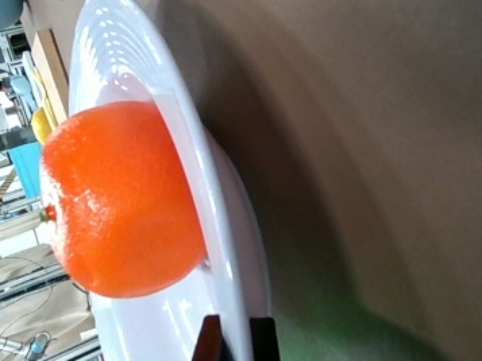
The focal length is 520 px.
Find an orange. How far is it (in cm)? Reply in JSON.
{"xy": [116, 191], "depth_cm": 16.1}
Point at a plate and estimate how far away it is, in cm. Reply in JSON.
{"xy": [122, 62], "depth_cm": 20.7}
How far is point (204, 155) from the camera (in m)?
0.131
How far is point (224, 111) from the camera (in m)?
0.181
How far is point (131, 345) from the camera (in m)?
0.264
